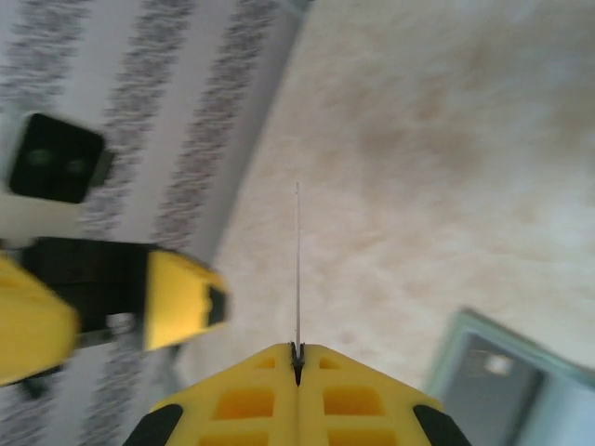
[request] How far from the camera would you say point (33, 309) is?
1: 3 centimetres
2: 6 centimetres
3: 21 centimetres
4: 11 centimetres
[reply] 4: 11 centimetres
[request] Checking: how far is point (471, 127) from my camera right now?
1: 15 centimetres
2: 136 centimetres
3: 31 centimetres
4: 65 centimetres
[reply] 3: 31 centimetres
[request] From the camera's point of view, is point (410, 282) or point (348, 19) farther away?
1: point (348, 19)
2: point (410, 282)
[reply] 1: point (348, 19)
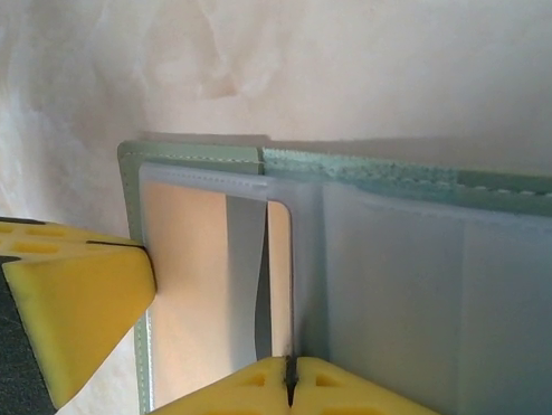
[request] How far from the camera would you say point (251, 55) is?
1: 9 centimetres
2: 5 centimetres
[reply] 1: 9 centimetres
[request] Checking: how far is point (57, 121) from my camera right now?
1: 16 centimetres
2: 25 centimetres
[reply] 1: 16 centimetres
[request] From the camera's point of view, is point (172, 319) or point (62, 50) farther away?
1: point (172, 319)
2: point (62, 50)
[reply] 2: point (62, 50)
